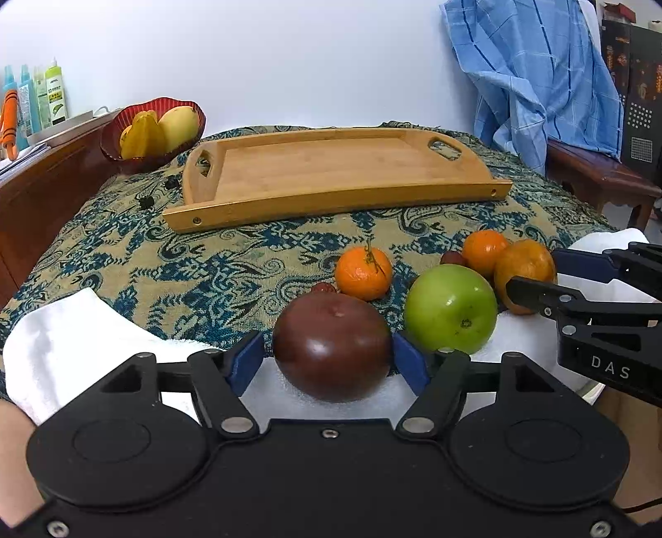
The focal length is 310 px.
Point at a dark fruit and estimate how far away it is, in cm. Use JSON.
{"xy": [332, 345], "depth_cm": 12.6}
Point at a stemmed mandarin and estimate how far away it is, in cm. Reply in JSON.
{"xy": [363, 272], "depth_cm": 20.1}
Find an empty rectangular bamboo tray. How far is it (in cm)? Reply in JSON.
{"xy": [331, 174], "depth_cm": 35.3}
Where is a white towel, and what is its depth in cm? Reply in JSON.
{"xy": [74, 343], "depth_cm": 15.4}
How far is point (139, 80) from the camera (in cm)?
56.7
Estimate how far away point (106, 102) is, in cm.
56.9
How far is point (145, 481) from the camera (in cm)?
3.7
